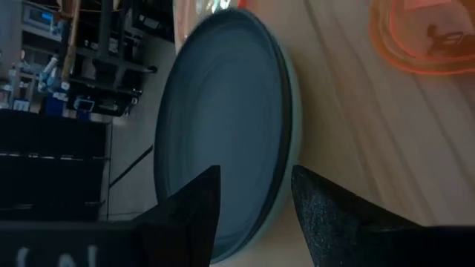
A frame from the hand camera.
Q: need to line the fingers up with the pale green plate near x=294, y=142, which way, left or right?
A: Right.
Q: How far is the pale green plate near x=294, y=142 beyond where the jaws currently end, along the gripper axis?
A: 2 cm.
